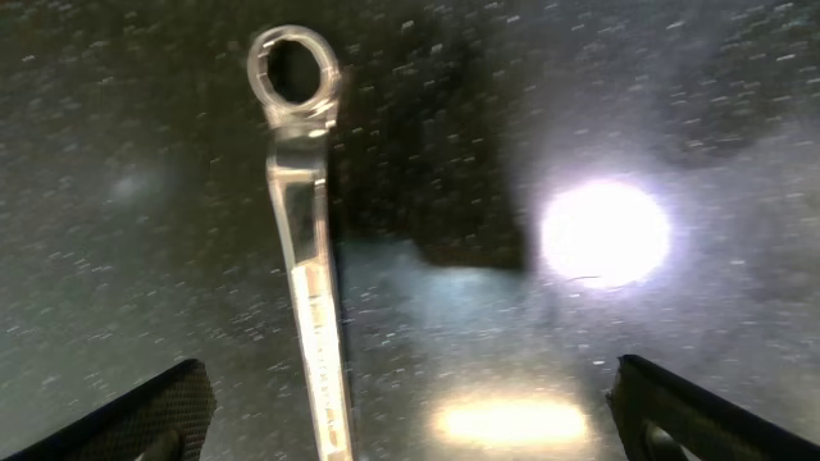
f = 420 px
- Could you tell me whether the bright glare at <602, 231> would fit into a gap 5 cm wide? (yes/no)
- yes
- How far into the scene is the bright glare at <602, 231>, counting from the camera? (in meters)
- ~0.124 m
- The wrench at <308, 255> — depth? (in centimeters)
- ~12.9 cm
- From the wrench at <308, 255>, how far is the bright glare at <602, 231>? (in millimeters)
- ~90 mm
